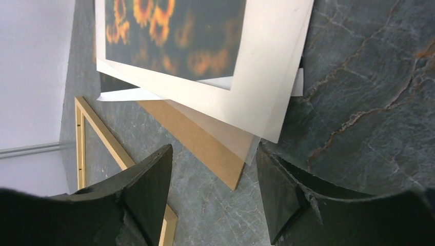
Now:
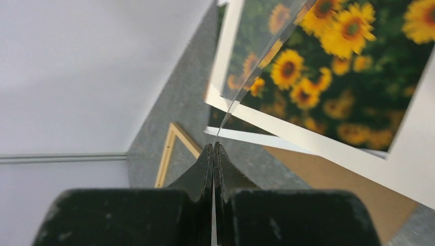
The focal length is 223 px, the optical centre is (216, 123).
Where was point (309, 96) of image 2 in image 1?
[162, 27]
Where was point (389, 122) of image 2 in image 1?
[224, 37]
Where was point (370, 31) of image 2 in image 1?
out of view
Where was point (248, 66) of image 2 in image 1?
[117, 10]
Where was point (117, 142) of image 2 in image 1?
[43, 131]
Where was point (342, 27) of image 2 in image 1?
out of view
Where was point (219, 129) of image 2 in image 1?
[108, 93]
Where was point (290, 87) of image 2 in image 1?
[148, 22]
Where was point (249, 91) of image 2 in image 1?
[121, 40]
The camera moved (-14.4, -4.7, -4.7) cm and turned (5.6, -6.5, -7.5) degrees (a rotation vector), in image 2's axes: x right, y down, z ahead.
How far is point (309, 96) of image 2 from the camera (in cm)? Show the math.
In image 1: (162, 27)
Lens distortion: small
Without the rotation = (162, 27) rotated by (-5.6, 6.5, 7.5) degrees = (200, 49)
Shift in x = 200 - 309 = -109 px
Pixels from centre = 200 - 216 = -16 px
Depth = (focal length * move right - pixels from centre * move ahead) / shift = (223 * (-14.4) - (-16) * (-4.7)) / (-109) = (-3211.2 - 75.2) / (-109) = -3286.4 / (-109) = 30.2 cm
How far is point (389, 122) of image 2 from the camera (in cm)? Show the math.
In image 1: (224, 37)
Lens distortion: small
Without the rotation = (224, 37) rotated by (-5.6, 6.5, 7.5) degrees = (258, 64)
Shift in x = 258 - 389 = -131 px
Pixels from centre = 258 - 216 = 42 px
Depth = (focal length * move right - pixels from centre * move ahead) / shift = (223 * (-14.4) - 42 * (-4.7)) / (-131) = (-3211.2 - (-197.4)) / (-131) = -3013.8 / (-131) = 23.0 cm
